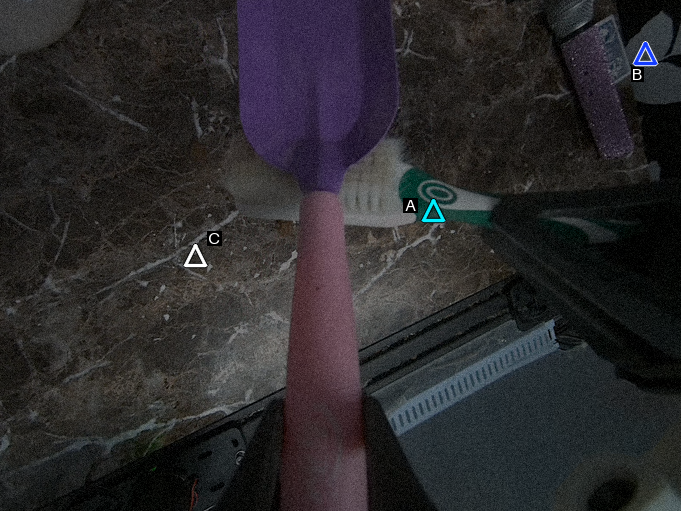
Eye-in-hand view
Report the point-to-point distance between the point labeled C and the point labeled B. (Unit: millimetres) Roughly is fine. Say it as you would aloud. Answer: Eight hundred three millimetres
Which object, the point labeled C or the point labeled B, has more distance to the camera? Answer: The point labeled B
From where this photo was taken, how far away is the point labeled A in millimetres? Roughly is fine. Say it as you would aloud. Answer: One hundred thirty-four millimetres
